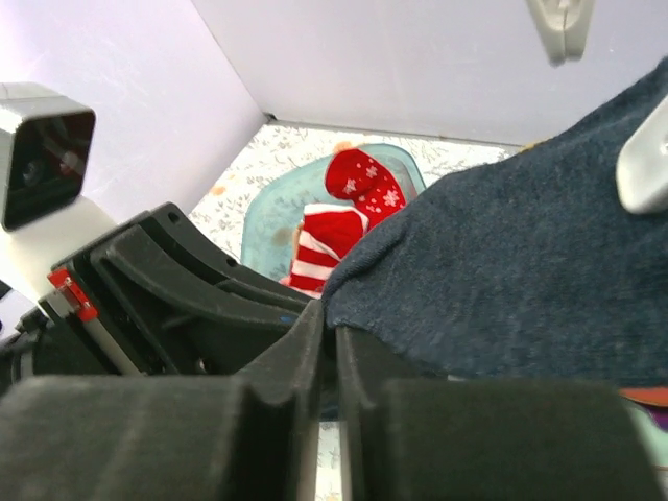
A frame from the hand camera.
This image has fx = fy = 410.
the surface at (370, 123) vs the surface at (555, 277) nearer:
the surface at (555, 277)
the surface at (39, 326) / the surface at (140, 218) distance:
6.8 centimetres
extra camera distance the surface at (291, 132) compared to the surface at (140, 218):
65.8 centimetres
